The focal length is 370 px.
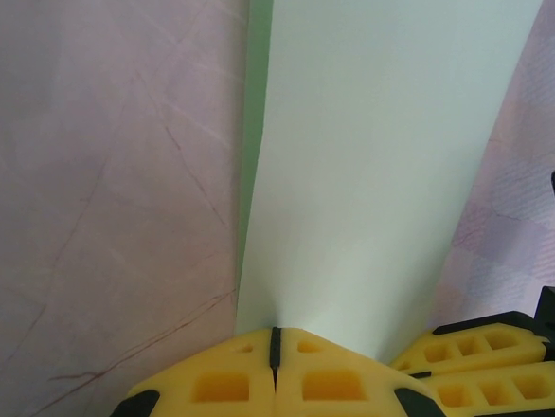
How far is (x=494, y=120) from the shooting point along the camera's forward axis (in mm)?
130

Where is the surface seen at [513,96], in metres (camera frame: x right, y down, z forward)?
(0.086, -0.041, 0.136)

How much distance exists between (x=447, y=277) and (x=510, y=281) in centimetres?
10.0

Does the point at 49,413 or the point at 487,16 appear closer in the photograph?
the point at 49,413

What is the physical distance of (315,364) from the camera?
71mm

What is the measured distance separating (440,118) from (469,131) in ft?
0.069

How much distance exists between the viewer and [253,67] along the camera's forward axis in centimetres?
6.3

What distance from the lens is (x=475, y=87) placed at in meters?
0.113

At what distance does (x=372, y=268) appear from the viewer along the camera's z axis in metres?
0.111

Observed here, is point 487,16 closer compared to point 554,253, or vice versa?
point 487,16

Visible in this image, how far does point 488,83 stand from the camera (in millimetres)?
117

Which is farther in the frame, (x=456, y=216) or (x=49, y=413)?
(x=456, y=216)

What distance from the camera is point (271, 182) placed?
74mm

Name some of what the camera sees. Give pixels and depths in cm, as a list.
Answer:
- sheet (381,169): 9.5 cm

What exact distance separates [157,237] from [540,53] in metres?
0.152

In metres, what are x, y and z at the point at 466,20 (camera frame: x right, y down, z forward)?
(0.049, -0.049, 0.097)

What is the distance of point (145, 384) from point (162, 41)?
0.057 metres

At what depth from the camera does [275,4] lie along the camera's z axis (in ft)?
0.201
